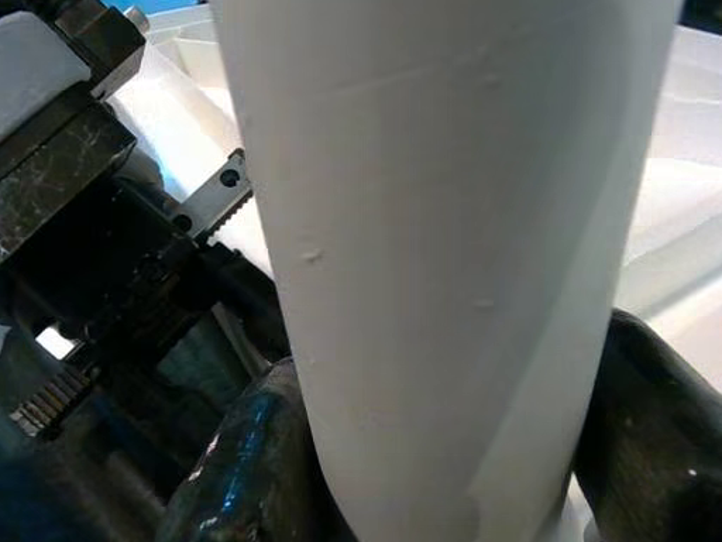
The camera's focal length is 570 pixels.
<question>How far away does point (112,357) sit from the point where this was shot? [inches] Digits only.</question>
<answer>5</answer>
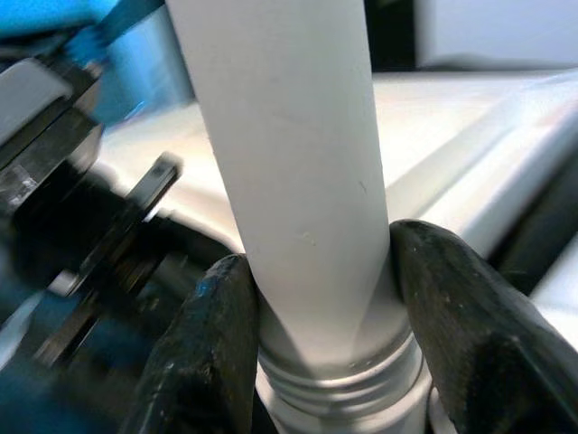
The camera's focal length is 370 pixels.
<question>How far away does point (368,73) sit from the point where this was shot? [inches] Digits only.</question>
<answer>3</answer>
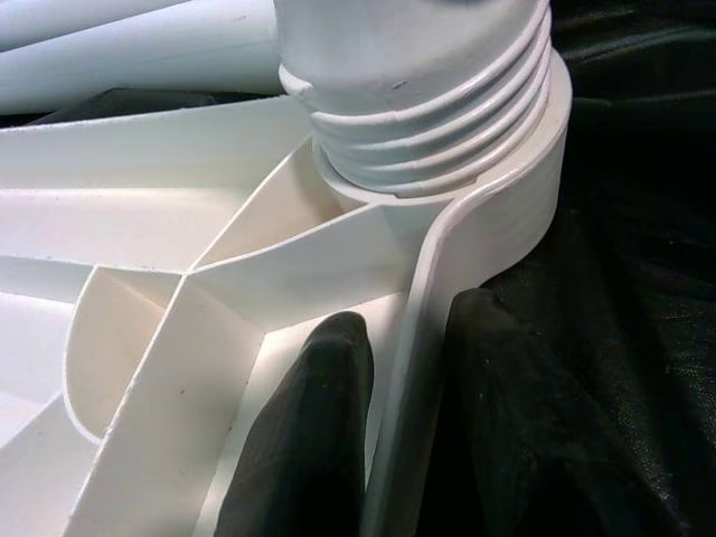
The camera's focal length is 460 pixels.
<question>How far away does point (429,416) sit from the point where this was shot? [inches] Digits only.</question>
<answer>4</answer>
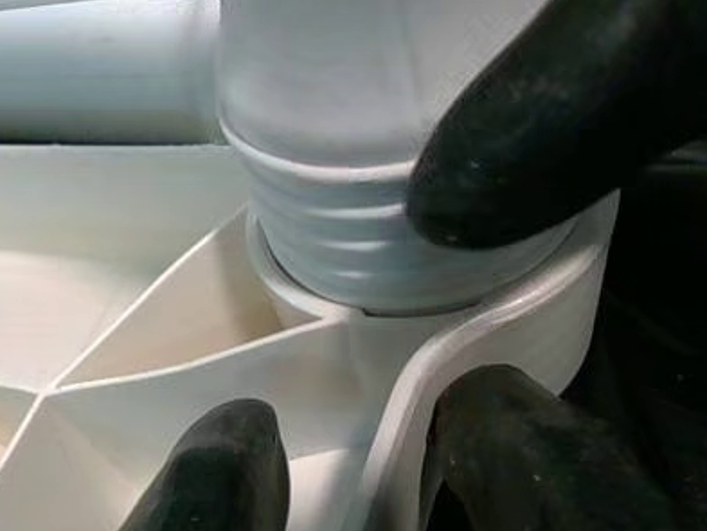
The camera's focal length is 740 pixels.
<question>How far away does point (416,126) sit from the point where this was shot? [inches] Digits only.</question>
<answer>3</answer>
